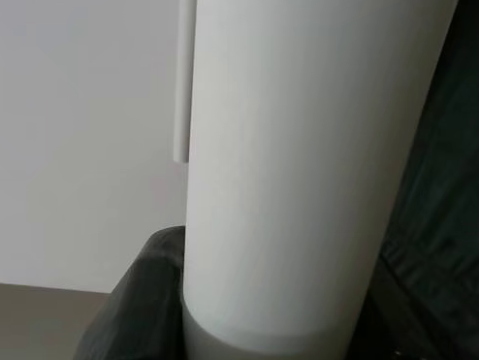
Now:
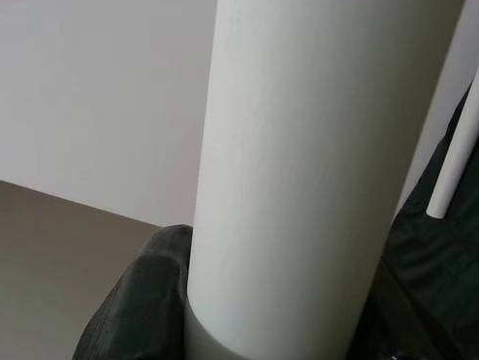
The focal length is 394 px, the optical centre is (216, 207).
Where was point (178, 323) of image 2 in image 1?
on the gripper
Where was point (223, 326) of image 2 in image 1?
moved
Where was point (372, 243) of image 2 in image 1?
on the gripper
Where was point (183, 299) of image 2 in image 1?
on the gripper
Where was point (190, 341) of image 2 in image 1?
on the gripper
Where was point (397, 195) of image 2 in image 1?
on the gripper
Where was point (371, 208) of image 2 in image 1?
on the gripper
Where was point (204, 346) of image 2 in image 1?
on the gripper
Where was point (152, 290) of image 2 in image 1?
on the gripper
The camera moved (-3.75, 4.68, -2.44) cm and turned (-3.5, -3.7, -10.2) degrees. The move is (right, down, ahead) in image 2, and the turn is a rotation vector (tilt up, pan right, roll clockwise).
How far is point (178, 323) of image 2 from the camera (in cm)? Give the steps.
Same point in image 1: it moves with the camera, so can't triangulate
Estimated depth ≈ 6.3 cm
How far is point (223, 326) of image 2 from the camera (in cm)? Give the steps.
Same point in image 1: it moved, so can't triangulate
Estimated depth ≈ 6.1 cm
